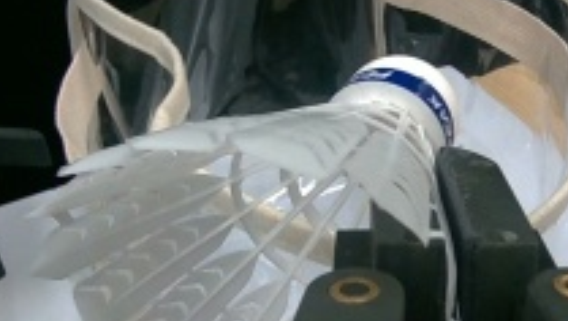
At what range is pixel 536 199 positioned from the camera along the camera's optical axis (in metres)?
0.421

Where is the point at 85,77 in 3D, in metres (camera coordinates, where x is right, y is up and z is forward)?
(-0.090, 0.038, 0.298)

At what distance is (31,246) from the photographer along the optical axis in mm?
454

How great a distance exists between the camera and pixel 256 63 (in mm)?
409

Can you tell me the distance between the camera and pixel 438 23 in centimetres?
34.9

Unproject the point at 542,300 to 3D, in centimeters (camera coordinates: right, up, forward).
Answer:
(3.1, -1.7, 6.7)

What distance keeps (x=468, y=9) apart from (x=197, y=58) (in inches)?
6.24

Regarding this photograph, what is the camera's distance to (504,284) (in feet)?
0.255

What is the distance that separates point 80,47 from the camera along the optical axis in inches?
12.19

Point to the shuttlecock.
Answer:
(275, 213)

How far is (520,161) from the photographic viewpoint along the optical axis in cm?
46.2

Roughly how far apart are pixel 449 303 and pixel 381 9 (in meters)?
0.306

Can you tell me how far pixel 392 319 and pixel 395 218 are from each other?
1.00 inches

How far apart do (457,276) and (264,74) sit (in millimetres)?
341

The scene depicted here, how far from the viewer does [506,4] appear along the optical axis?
11.91 inches
